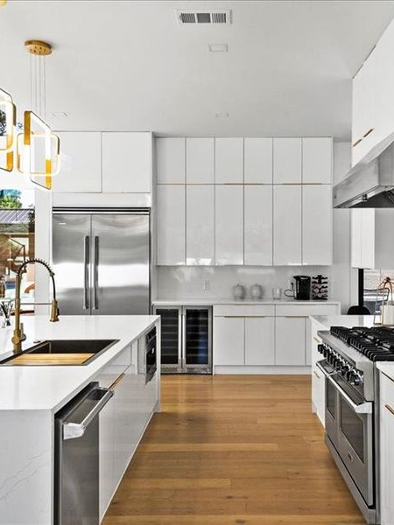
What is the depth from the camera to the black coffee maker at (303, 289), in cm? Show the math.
Edges: (302, 275), (302, 300)
Actual size across the view ≈ 30.9 cm
Size in the image = 300 - 275 = 25 px
Focal length ≈ 540 px
Depth = focal length · actual size / size in the image = 540 · 30.9 / 25 = 667.4 cm
